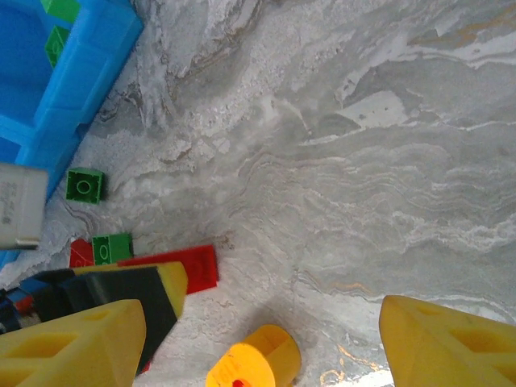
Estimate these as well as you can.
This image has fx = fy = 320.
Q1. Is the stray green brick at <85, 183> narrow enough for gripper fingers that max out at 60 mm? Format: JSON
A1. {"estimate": true}

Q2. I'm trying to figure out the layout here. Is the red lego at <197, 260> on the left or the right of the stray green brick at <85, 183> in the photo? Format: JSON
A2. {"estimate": "right"}

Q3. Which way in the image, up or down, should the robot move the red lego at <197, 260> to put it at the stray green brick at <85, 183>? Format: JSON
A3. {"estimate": "up"}

